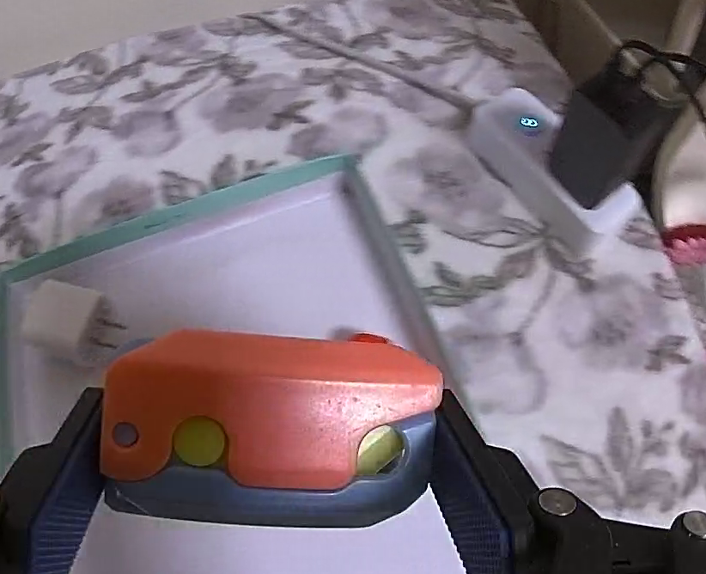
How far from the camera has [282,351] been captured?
0.107 meters

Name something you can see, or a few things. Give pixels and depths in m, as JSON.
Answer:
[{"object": "white plug", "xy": [73, 325], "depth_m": 0.256}, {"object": "black adapter", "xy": [605, 140], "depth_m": 0.236}]

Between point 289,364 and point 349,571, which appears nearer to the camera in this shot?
point 289,364

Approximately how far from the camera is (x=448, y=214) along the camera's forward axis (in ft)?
1.036

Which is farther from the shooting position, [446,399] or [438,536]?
[438,536]

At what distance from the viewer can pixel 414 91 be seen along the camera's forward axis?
36.9cm

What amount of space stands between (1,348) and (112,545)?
0.426 ft

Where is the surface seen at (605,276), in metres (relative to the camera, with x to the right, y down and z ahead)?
(0.152, -0.004, 0.291)

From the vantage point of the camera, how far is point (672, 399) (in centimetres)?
25.3

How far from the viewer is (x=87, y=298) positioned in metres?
0.264

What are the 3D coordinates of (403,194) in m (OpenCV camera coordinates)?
(0.032, -0.056, 0.324)

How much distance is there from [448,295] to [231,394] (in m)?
0.207

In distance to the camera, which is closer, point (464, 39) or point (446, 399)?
point (446, 399)

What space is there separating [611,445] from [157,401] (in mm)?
237

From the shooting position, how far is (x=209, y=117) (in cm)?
36.4

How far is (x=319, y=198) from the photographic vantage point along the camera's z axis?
12.63 inches

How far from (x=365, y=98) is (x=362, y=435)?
30.9cm

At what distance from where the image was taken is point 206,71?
0.392 metres
